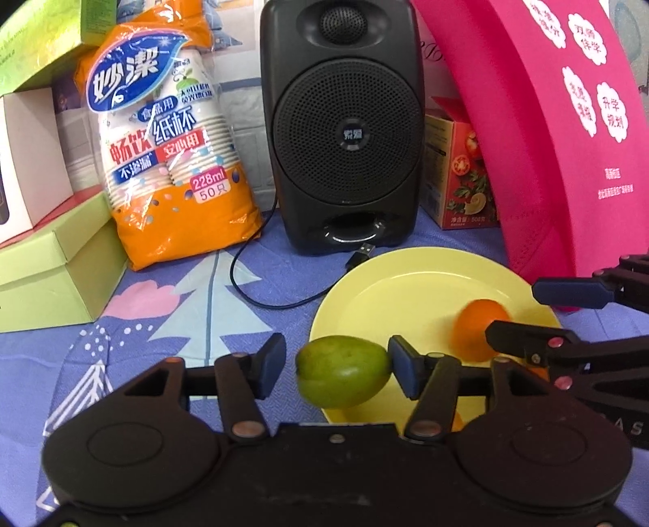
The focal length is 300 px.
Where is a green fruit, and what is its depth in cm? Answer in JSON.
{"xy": [341, 372], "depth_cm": 11.9}
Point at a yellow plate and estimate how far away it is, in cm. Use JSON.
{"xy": [411, 293], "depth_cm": 22.8}
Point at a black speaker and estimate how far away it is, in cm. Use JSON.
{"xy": [343, 77], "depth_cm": 18.5}
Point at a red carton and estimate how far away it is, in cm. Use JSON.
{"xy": [456, 189], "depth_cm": 26.9}
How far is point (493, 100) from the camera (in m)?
0.188
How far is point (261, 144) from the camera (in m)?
0.318
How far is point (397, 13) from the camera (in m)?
0.162
